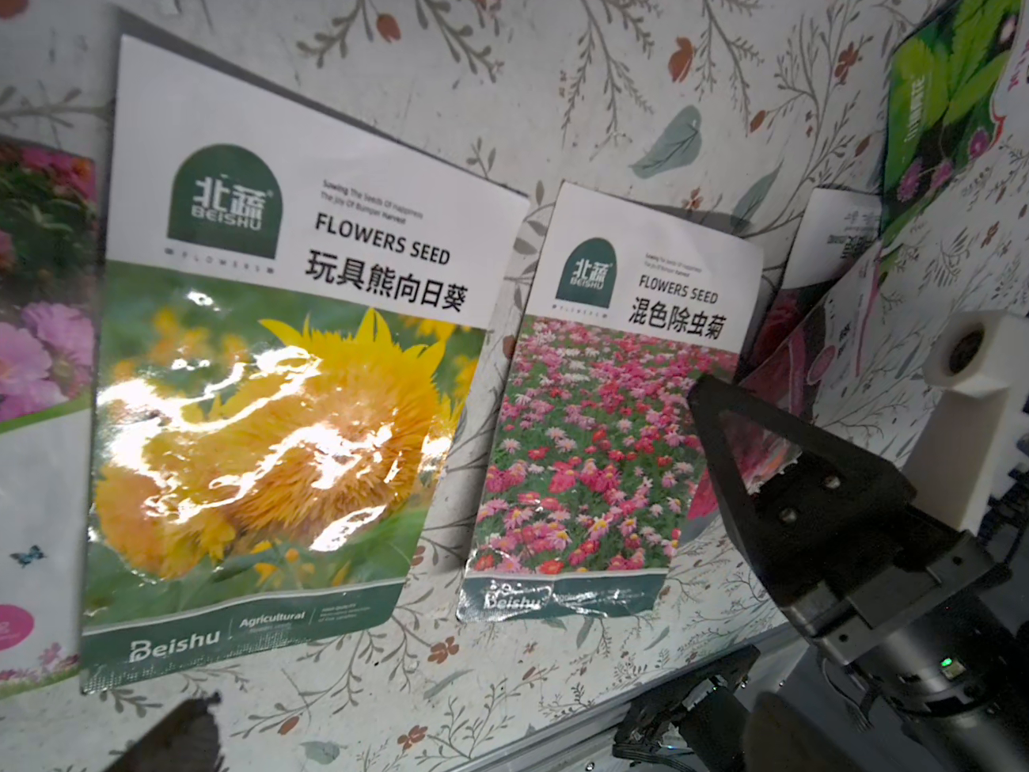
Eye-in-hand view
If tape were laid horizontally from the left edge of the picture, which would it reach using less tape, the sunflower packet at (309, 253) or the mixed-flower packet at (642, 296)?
The sunflower packet.
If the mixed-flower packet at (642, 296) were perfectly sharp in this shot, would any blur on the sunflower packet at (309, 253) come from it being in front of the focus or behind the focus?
In front of the focus.
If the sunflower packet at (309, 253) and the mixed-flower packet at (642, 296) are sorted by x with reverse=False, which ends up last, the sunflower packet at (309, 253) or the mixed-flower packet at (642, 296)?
The mixed-flower packet.
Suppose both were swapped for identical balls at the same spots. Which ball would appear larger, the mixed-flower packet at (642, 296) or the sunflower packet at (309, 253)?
The sunflower packet.
